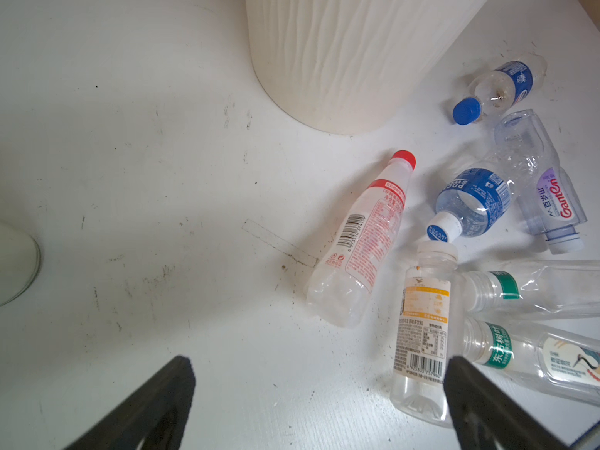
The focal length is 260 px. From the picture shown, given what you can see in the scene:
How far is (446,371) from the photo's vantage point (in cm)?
9.0

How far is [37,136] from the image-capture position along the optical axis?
269mm

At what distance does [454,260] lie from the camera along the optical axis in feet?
0.813

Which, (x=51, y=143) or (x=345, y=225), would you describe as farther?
(x=51, y=143)

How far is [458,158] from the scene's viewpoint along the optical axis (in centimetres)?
34.3

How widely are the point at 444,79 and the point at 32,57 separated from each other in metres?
0.512

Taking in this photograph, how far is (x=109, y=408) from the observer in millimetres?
217

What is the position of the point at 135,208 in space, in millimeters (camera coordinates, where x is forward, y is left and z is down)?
(263, 157, -15)

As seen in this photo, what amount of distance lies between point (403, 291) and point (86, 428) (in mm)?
296

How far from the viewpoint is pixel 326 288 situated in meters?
0.210

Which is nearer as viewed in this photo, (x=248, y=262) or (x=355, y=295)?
(x=355, y=295)

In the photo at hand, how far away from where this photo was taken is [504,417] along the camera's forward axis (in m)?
0.062

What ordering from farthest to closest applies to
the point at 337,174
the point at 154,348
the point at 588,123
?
the point at 588,123 > the point at 337,174 > the point at 154,348

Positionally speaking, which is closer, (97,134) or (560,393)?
(560,393)

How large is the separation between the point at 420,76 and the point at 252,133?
0.626ft

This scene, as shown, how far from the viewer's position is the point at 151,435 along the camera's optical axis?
8.1cm

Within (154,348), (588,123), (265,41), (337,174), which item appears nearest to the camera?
(154,348)

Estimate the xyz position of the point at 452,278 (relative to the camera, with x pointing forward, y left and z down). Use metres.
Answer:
(0.230, -0.143, 0.047)

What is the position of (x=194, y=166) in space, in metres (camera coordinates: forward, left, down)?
(0.284, 0.110, -0.059)

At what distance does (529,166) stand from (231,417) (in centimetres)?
39.6

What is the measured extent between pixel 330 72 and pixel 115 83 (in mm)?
236

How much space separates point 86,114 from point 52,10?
0.134 metres

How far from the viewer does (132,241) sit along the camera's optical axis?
254 millimetres
